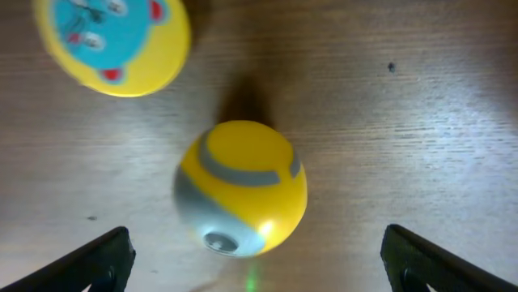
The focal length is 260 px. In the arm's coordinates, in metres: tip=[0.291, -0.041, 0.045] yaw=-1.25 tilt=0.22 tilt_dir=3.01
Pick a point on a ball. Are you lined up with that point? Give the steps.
Ball: pixel (240, 188)
Spot straight below the gripper: (258, 236)
Offset right in the picture ≈ -0.006 m
Offset up in the picture ≈ 0.016 m
Picture right, in the arm's axes = (cos(yaw), sin(yaw)) = (cos(-1.25), sin(-1.25)) = (0.315, -0.949)
Picture up, in the arm's axes = (-sin(yaw), cos(yaw)) = (0.949, 0.315)
Move = offset right × picture right + offset up × picture up = -0.006 × (0.315, -0.949) + 0.016 × (0.949, 0.315) = (0.013, 0.011) m
New position = tip + move = (0.291, -0.041) + (0.013, 0.011) = (0.304, -0.030) m
Distance to move = √(0.013² + 0.011²) = 0.017 m
Lined up (within 0.02 m)? 0.017 < 0.02, so yes
